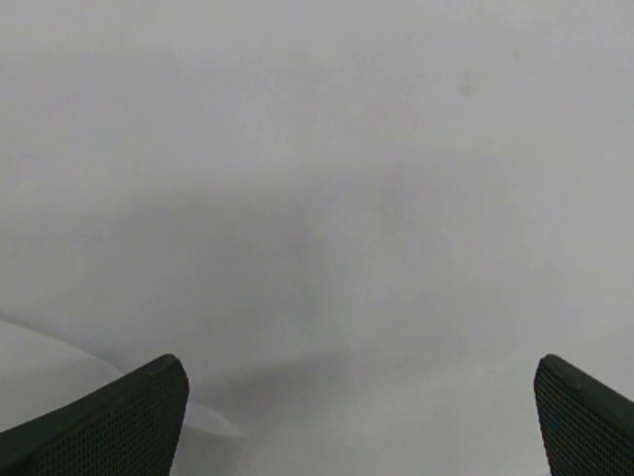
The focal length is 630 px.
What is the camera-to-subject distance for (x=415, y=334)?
211 millimetres

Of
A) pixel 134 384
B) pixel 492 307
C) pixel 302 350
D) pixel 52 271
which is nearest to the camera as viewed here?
pixel 134 384

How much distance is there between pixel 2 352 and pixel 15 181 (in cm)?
4.5

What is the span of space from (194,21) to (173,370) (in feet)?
0.341

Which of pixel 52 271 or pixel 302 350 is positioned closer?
pixel 52 271

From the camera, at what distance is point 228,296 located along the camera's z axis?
192 mm

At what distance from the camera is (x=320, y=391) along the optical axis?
0.657 feet

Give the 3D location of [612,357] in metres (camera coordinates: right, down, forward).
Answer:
(0.117, 0.047, 0.237)

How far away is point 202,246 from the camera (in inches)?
7.51

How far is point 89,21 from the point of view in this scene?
184mm

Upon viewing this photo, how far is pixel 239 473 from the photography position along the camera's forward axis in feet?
0.629

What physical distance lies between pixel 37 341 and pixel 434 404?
125mm

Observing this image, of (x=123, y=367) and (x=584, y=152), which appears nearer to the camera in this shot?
(x=123, y=367)

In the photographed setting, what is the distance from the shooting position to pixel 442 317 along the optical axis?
8.44 inches

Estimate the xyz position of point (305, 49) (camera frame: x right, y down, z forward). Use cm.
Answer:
(-0.3, -5.8, 20.2)

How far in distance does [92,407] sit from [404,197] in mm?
128

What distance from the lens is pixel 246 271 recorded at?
194mm

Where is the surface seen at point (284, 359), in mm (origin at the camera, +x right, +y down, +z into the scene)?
(-10, 38, 197)

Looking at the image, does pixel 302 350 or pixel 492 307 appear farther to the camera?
pixel 492 307

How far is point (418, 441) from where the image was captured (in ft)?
0.690

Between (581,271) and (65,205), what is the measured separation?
179 mm

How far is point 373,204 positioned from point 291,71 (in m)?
0.048

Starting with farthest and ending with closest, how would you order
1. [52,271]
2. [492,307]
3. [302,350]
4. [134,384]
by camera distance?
1. [492,307]
2. [302,350]
3. [52,271]
4. [134,384]
